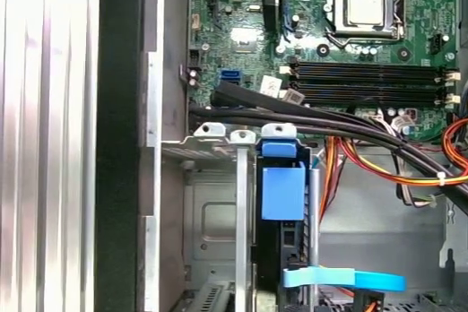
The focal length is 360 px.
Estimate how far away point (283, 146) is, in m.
0.173
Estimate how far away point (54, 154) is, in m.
0.324
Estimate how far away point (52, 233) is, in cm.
32.3
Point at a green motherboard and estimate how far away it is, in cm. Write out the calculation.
Position in the image: (231, 39)
Opposite edges: (189, 33), (456, 33)
Apparent size = 456 - 189 = 267 px
Physical size ≈ 24.8 cm
Distance from the camera = focal length * physical size / apparent size = 360 * 24.8 / 267 = 33.4 cm
